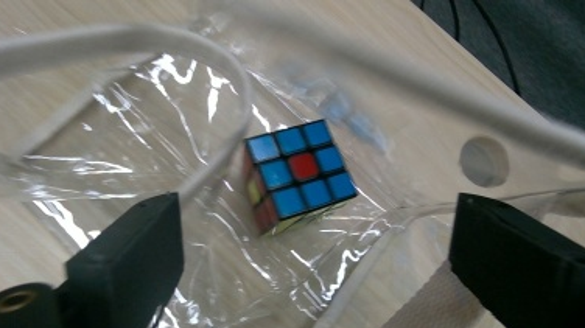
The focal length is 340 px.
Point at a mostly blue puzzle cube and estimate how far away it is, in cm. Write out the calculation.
Pixel: (301, 176)
Endpoints: (277, 133), (311, 218)
Apparent size = sqrt((311 - 277)**2 + (218 - 133)**2) = 92 px
Physical size ~ 5.9 cm
Depth = focal length * physical size / apparent size = 340 * 5.9 / 92 = 21.8 cm
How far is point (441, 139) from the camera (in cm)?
30.5
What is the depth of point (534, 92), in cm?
118.0
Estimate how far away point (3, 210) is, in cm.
23.1
